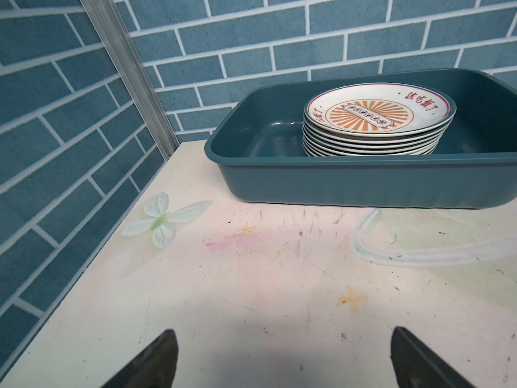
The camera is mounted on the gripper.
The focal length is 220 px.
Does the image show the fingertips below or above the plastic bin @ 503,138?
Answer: below
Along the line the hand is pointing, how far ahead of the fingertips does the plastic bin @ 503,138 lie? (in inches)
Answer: about 8.0 in
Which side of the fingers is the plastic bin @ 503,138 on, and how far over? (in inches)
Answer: right: 10.5 in
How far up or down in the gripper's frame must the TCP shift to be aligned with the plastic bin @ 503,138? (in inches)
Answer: up: 1.8 in
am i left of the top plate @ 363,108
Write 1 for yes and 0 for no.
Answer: 1
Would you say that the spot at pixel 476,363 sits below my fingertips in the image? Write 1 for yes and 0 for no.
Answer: 1
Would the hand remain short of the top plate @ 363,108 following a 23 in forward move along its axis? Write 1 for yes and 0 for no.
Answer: 0
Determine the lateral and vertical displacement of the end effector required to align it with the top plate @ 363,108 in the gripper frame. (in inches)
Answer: right: 4.8 in; up: 2.8 in
